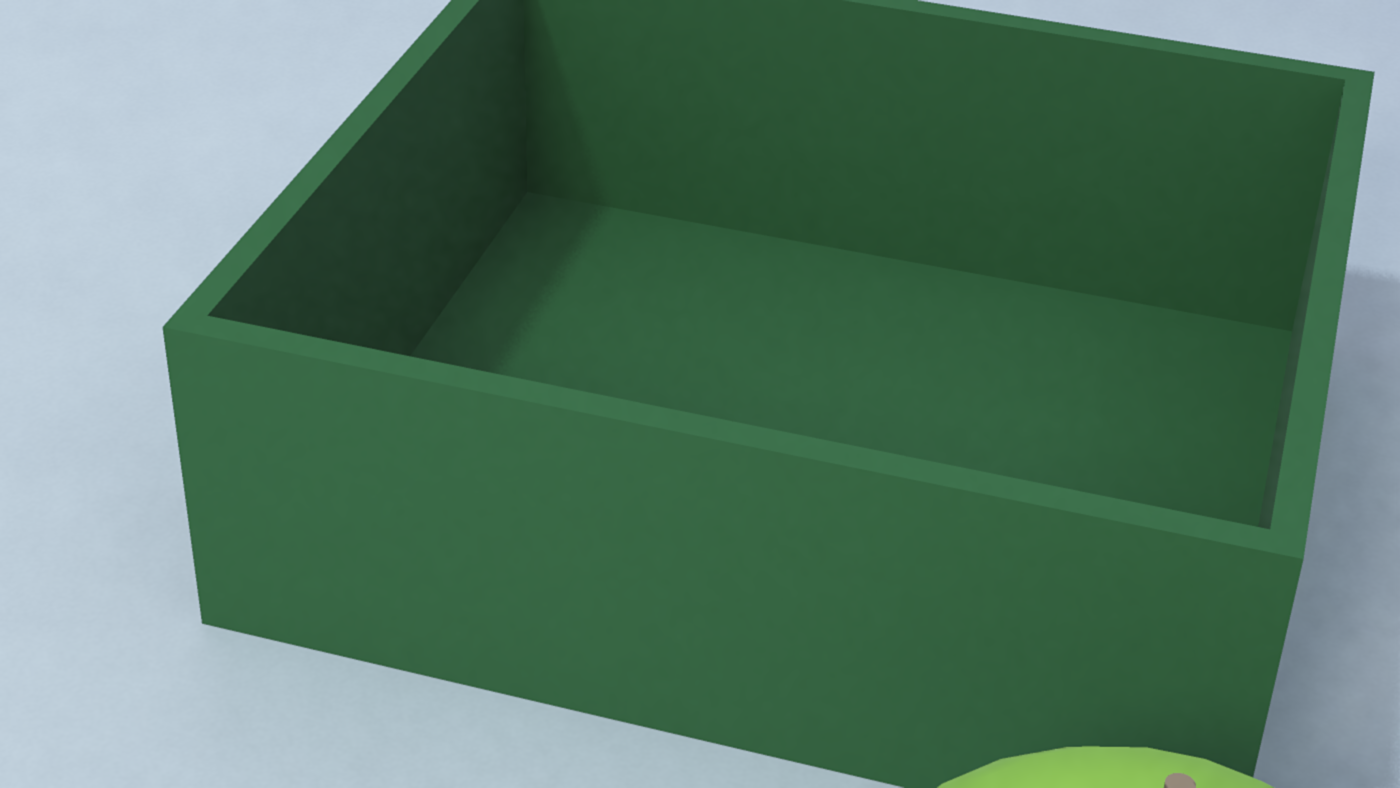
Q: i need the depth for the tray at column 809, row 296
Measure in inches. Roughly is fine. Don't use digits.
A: fourteen inches
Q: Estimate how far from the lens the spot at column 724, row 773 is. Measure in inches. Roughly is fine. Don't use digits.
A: eleven inches
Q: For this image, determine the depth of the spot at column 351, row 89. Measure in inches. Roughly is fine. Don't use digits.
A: sixteen inches
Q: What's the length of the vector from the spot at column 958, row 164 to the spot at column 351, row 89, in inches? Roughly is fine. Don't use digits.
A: five inches
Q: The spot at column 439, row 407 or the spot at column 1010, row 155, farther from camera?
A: the spot at column 1010, row 155
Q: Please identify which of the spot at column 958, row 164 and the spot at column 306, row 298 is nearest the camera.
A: the spot at column 306, row 298
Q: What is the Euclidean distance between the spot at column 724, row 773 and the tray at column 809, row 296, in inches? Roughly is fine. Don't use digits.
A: four inches
